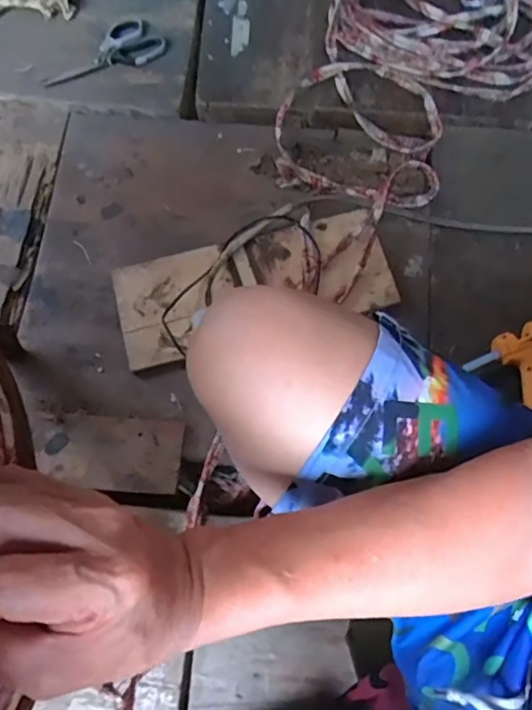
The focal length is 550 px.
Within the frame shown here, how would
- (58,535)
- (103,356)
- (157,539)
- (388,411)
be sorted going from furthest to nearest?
(103,356) → (388,411) → (157,539) → (58,535)

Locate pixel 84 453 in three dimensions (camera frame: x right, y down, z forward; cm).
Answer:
(-24.5, 13.5, 75.9)

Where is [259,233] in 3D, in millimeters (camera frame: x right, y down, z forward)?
(-10, -188, 862)

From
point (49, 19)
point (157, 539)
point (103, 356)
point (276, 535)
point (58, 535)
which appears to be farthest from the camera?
point (49, 19)

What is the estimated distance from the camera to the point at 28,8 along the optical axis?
101.7cm

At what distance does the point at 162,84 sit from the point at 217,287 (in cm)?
40.2

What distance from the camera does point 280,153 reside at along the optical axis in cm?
92.7

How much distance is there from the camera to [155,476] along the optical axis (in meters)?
0.745

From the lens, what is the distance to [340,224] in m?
0.864

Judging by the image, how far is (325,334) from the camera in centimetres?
36.0

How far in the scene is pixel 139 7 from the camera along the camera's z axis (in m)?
1.038

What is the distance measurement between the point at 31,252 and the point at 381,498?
2.502 ft

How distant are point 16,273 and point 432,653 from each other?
78.9cm

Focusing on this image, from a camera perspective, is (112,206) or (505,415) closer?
(505,415)

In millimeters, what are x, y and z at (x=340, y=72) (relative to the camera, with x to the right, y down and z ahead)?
(125, -471, 923)

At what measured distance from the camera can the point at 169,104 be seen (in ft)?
3.155

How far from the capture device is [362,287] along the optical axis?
0.816 metres

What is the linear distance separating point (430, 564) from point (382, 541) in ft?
0.091

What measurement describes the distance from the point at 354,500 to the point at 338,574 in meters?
0.048

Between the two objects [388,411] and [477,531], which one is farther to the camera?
[388,411]

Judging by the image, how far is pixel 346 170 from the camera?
0.928 metres

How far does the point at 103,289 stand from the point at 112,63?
425 mm

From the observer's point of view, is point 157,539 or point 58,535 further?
point 157,539
